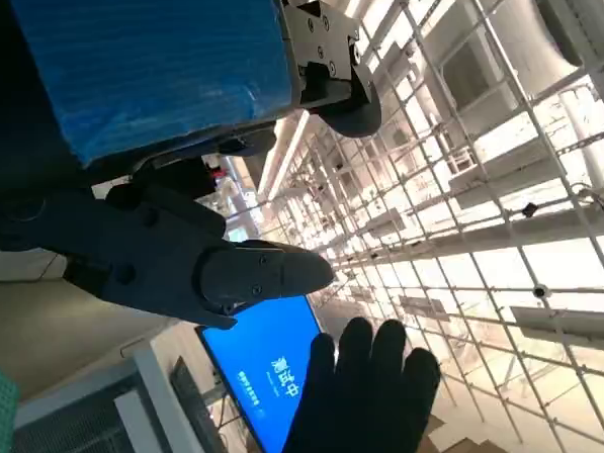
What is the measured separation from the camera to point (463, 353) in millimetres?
4457

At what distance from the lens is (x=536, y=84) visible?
7.769ft

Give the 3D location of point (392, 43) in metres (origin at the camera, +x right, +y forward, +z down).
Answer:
(0.796, 3.477, -1.615)

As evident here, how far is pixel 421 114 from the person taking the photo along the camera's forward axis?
11.646 feet

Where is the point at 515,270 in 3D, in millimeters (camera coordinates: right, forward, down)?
(1793, 3318, 369)

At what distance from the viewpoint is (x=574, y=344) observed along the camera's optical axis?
2.91 m

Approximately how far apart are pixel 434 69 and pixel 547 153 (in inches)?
42.58

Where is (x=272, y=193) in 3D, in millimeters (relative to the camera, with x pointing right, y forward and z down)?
(-424, 5761, -477)

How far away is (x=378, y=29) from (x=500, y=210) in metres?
1.86

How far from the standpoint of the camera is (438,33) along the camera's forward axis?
9.536ft

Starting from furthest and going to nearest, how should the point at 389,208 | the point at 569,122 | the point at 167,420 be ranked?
the point at 389,208, the point at 569,122, the point at 167,420

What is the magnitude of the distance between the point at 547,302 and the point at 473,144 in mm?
1370

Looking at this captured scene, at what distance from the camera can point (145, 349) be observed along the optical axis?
3.246ft

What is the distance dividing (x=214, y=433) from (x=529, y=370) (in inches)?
134.72

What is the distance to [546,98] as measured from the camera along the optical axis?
233.3cm

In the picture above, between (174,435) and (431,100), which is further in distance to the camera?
(431,100)

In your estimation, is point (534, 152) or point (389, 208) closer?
point (534, 152)

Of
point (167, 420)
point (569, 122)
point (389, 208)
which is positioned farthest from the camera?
point (389, 208)

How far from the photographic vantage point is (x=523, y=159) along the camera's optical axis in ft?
8.90

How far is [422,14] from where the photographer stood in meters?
3.01

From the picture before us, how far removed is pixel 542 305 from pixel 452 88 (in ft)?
6.11

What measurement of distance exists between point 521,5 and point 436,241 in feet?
7.70
